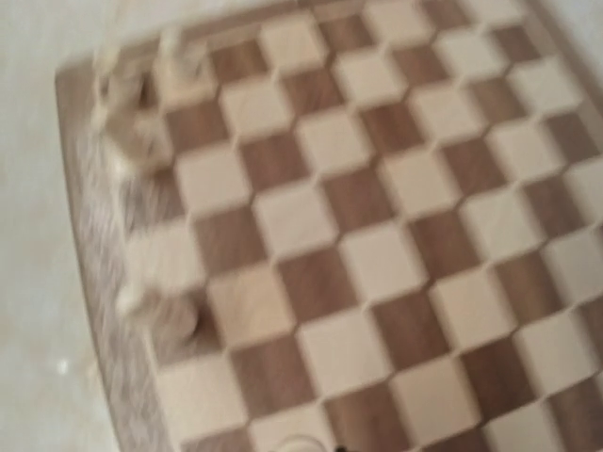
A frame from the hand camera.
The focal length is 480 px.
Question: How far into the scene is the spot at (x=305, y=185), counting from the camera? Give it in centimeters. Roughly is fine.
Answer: Roughly 21 centimeters.

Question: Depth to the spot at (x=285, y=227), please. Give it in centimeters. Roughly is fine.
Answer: 21 centimeters or so.

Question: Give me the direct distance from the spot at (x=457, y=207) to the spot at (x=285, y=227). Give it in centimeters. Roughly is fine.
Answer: That's roughly 8 centimeters.

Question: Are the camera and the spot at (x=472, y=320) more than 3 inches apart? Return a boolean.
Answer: True

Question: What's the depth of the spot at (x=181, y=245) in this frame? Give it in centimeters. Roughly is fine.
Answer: Approximately 21 centimeters.

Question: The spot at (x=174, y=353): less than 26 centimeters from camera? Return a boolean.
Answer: True

